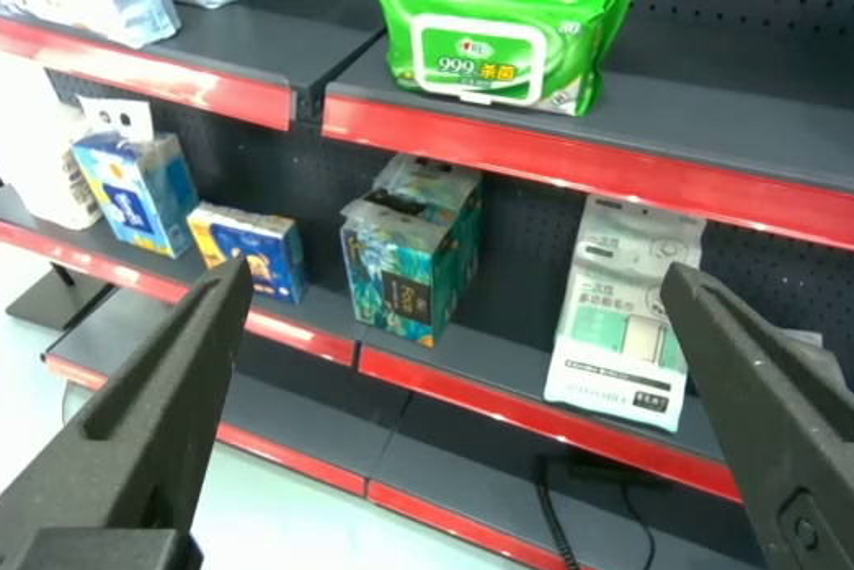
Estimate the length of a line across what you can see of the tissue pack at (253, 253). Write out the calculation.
True size: about 18.6 cm
Edges: (199, 243), (303, 263)
Size in pixels = sqrt((303 - 199)^2 + (263 - 243)^2) = 106 px
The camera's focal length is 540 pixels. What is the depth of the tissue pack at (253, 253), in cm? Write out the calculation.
Depth = focal length * true size / size in pixels = 540 * 18.6 / 106 = 94.8 cm
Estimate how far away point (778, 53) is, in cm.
56.4
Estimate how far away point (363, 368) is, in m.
0.881
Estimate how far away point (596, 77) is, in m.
0.468
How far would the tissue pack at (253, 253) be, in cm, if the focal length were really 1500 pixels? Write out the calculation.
Depth = focal length * true size / size in pixels = 1500 * 18.6 / 106 = 263.2 cm
